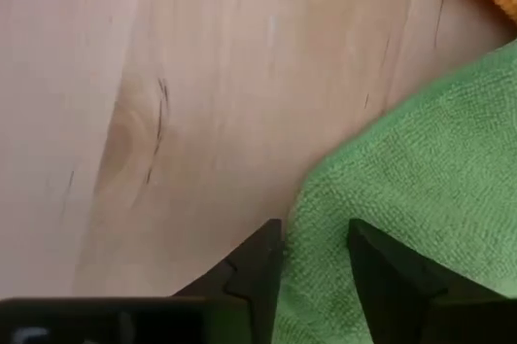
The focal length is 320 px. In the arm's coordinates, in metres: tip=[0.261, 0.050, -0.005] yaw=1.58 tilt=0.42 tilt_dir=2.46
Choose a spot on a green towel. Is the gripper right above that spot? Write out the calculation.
Green towel: pixel (470, 174)
Where the gripper would land: (324, 230)
Offset right in the image ~ 0.054 m
Offset up in the image ~ 0.020 m
Image right, in the arm's axes = (cos(yaw), sin(yaw)) = (cos(1.58), sin(1.58)) = (-0.009, 1.000)
Image up, in the arm's axes = (-sin(yaw), cos(yaw)) = (-1.000, -0.009)
Move = offset right * image right + offset up * image up = 0.054 * (-0.009, 1.000) + 0.020 * (-1.000, -0.009) = (-0.020, 0.054) m
Goal = tip + move = (0.261, 0.050) + (-0.020, 0.054) = (0.241, 0.104) m
Distance to move = sqrt((-0.020)**2 + 0.054**2) = 0.058 m
Lined up (within 0.02 m)? 0.058 >= 0.02, so no
